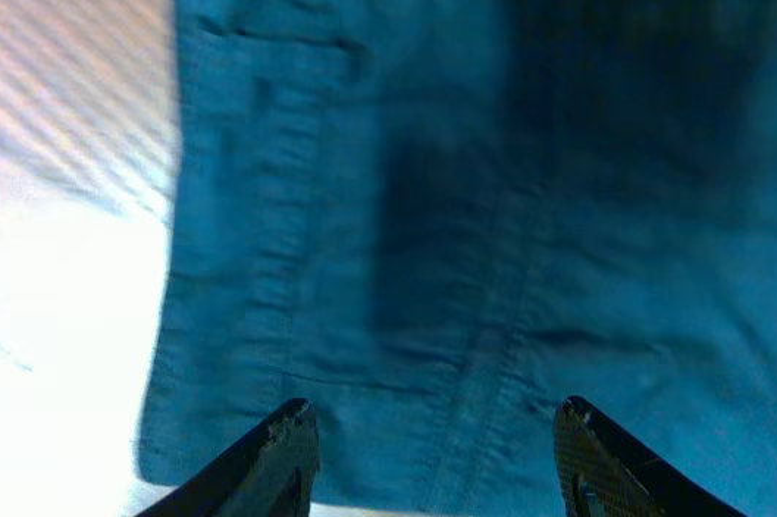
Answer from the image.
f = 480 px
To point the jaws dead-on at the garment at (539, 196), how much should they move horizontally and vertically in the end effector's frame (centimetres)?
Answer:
4.0 centimetres right / 1.2 centimetres up
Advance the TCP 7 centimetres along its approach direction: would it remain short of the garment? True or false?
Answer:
True
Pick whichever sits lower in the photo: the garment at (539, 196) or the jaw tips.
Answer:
The jaw tips
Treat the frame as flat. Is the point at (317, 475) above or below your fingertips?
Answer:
Below
